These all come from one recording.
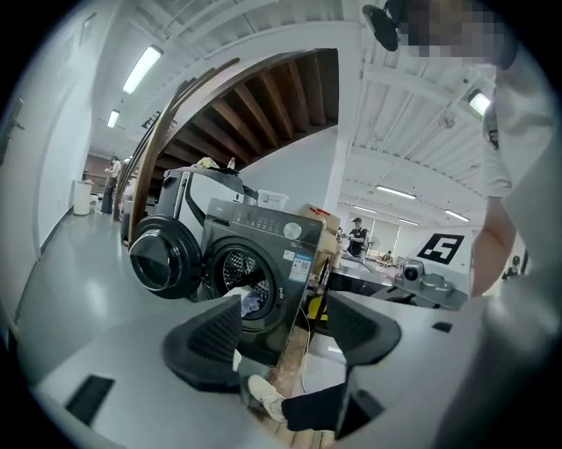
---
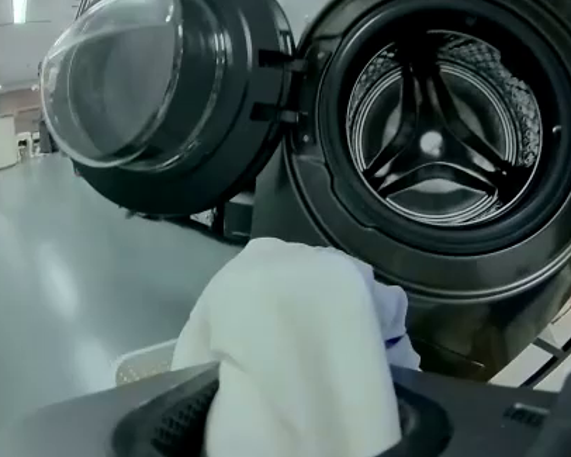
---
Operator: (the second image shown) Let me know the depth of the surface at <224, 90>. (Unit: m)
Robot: around 0.26 m
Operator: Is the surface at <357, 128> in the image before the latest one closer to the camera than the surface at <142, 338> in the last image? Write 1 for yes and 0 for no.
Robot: 0
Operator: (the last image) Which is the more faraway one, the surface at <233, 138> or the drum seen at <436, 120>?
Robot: the drum seen at <436, 120>
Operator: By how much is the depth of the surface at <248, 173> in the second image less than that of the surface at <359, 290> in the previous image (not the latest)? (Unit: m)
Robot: 0.42 m
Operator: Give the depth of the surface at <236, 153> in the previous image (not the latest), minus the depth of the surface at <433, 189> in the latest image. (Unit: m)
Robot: 1.21 m
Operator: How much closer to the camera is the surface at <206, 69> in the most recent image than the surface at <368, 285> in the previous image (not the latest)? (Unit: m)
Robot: 0.51 m
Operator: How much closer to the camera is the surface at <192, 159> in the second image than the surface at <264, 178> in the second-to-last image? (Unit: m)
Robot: 1.80 m
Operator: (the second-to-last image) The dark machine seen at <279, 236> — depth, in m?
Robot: around 0.51 m
